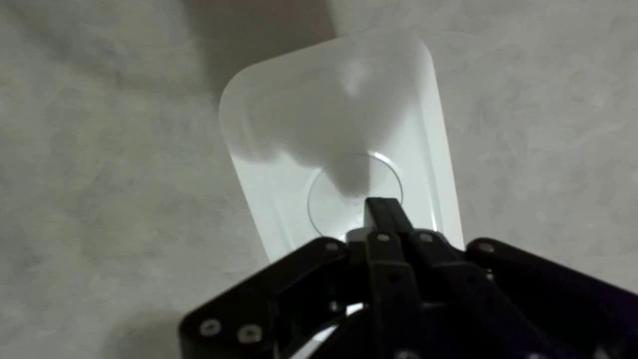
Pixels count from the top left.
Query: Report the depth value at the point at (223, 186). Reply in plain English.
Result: The point at (223, 186) is at a depth of 13.5 inches.
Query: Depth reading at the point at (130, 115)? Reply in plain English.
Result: From the lens, the point at (130, 115) is about 12.4 inches away.
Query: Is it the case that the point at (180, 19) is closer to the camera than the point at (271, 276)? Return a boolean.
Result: false
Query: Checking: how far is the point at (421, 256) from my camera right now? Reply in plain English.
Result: From the viewpoint of this photo, the point at (421, 256) is 4.6 inches away.
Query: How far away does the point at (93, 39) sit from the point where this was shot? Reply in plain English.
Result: Relative to the camera, the point at (93, 39) sits at a depth of 11.5 inches.
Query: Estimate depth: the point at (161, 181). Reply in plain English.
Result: By my estimate, the point at (161, 181) is 13.2 inches from the camera.
